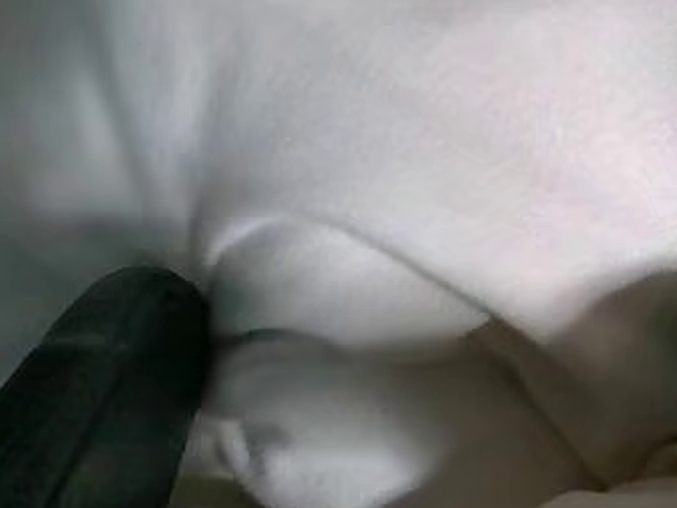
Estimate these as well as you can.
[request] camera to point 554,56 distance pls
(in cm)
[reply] 8.6
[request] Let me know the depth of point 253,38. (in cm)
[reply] 9.0
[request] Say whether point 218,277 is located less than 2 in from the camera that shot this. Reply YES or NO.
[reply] NO
